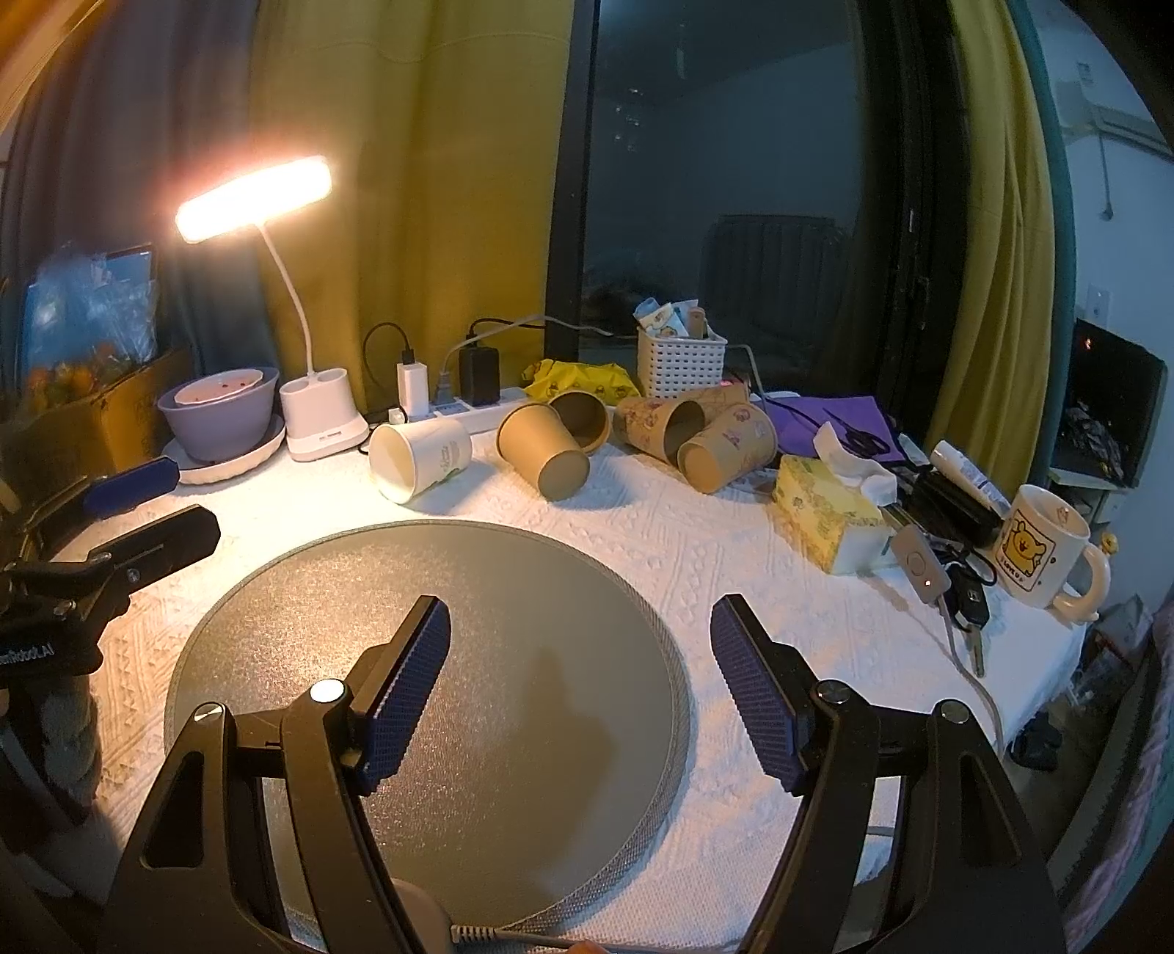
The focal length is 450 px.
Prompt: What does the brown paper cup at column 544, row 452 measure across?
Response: I'd estimate 5.6 cm.

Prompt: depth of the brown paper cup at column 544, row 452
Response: 37.8 cm or so.

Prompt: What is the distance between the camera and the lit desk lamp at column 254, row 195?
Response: It's 25.2 cm away.

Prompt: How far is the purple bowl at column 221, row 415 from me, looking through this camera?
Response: Depth: 35.7 cm.

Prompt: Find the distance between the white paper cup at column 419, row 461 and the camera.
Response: 35.8 cm, roughly.

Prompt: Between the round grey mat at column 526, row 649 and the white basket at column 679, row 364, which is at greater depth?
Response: Farther: the white basket

